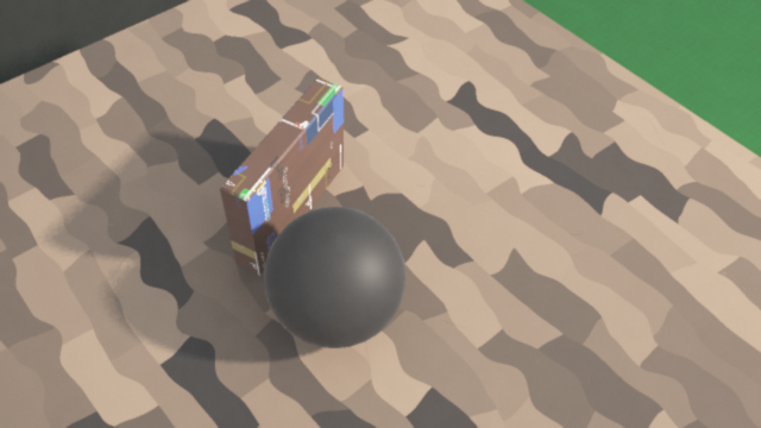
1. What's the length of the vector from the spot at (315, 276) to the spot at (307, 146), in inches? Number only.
3
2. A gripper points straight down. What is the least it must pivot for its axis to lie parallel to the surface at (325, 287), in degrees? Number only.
51
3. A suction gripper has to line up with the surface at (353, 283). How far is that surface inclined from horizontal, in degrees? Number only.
39
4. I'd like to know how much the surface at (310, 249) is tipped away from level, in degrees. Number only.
22
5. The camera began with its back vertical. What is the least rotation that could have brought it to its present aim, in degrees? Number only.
52
